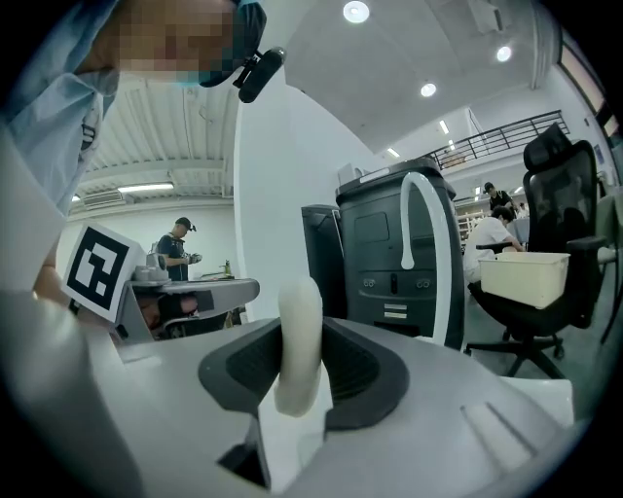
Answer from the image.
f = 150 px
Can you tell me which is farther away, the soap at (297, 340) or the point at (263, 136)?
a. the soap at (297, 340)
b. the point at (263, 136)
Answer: b.
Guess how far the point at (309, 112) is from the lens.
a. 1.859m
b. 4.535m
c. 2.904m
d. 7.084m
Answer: a.
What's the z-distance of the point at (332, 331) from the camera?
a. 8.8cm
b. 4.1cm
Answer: a.
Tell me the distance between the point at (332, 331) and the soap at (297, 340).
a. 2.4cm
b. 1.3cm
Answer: a.
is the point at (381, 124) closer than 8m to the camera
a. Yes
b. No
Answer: a.
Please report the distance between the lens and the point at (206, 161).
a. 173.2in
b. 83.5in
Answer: b.
